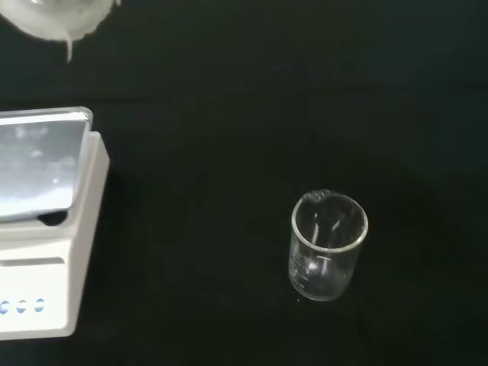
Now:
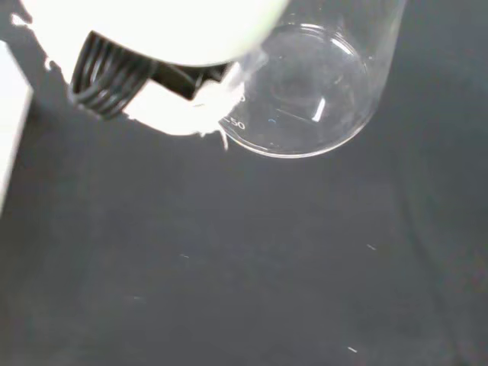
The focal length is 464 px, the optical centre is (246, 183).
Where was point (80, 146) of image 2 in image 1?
[137, 190]
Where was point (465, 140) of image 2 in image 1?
[373, 184]
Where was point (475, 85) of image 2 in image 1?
[382, 150]
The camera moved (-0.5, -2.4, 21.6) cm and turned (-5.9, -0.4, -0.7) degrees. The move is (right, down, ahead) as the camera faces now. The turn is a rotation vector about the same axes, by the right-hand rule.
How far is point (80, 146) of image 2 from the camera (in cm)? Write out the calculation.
In image 1: (137, 190)
Lens distortion: small
Without the rotation = (137, 190) rotated by (5.9, 0.4, 0.7) degrees = (140, 141)
Parallax in x = 140 - 80 = 60 px
Pixels from centre = 140 - 246 = -106 px
Depth = (focal length * move right - pixels from centre * move ahead) / parallax = (464 * (-0.5) - (-106) * 21.6) / 60 = (-232 - (-2289.6)) / 60 = 2057.6 / 60 = 34.3 cm
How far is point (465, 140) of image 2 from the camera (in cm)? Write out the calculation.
In image 1: (373, 184)
Lens distortion: small
Without the rotation = (373, 184) rotated by (5.9, 0.4, 0.7) degrees = (377, 138)
Parallax in x = 377 - 465 = -88 px
Pixels from centre = 377 - 246 = 131 px
Depth = (focal length * move right - pixels from centre * move ahead) / parallax = (464 * (-0.5) - 131 * 21.6) / (-88) = (-232 - 2829.6) / (-88) = -3061.6 / (-88) = 34.8 cm
